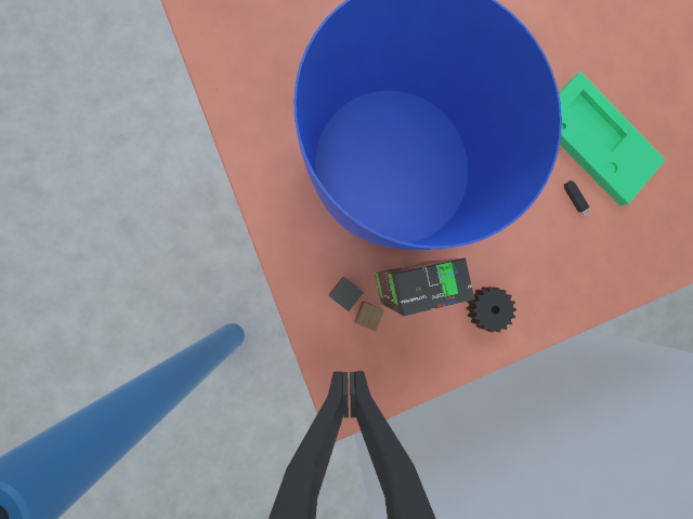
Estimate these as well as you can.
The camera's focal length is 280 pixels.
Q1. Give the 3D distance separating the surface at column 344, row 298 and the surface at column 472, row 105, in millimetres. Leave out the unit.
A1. 237

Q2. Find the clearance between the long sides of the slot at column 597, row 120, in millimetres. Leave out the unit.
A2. 30

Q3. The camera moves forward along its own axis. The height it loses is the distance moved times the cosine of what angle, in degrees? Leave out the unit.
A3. 6

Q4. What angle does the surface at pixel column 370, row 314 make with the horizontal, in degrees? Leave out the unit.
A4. 0

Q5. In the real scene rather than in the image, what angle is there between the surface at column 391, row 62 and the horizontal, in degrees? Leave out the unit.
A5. 83

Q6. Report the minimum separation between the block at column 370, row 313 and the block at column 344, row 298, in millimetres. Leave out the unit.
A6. 9

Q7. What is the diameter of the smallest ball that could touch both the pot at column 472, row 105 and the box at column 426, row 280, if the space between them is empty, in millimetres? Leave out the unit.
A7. 12

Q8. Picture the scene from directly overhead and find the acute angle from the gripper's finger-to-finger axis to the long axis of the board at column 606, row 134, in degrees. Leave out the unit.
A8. 44

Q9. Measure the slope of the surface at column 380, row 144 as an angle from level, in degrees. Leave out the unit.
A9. 0

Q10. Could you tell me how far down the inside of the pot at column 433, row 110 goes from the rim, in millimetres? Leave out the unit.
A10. 112

